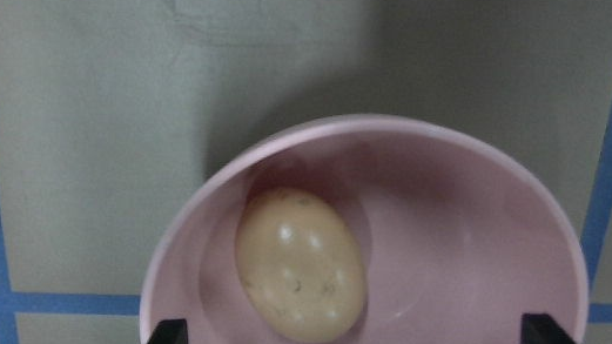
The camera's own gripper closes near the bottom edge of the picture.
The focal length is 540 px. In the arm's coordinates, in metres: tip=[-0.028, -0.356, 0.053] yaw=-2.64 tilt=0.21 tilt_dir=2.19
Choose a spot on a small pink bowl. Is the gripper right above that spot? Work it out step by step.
Small pink bowl: at (470, 247)
Going straight down, the gripper lands at: (343, 289)
Offset right in the picture ≈ 0.048 m
Offset up in the picture ≈ 0.003 m
Picture right, in the arm's axes = (cos(yaw), sin(yaw)) = (cos(-2.64), sin(-2.64)) = (-0.877, -0.481)
Picture up, in the arm's axes = (-sin(yaw), cos(yaw)) = (0.481, -0.877)
Move = offset right × picture right + offset up × picture up = 0.048 × (-0.877, -0.481) + 0.003 × (0.481, -0.877) = (-0.041, -0.026) m
New position = tip + move = (-0.028, -0.356) + (-0.041, -0.026) = (-0.069, -0.382) m
Length of the move = √((-0.041)² + (-0.026)²) = 0.049 m
Lined up (within 0.02 m)? 0.049 ≥ 0.02, so no
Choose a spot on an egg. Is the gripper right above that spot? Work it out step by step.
Egg: at (300, 267)
Going straight down, the gripper lands at: (343, 289)
Offset right in the picture ≈ -0.015 m
Offset up in the picture ≈ 0.008 m
Picture right, in the arm's axes = (cos(yaw), sin(yaw)) = (cos(-2.64), sin(-2.64)) = (-0.877, -0.481)
Picture up, in the arm's axes = (-sin(yaw), cos(yaw)) = (0.481, -0.877)
Move = offset right × picture right + offset up × picture up = -0.015 × (-0.877, -0.481) + 0.008 × (0.481, -0.877) = (0.017, 0.000) m
New position = tip + move = (-0.028, -0.356) + (0.017, 0.000) = (-0.011, -0.356) m
Length of the move = √(0.017² + 0.000²) = 0.017 m
Lined up (within 0.02 m)? 0.017 < 0.02, so yes
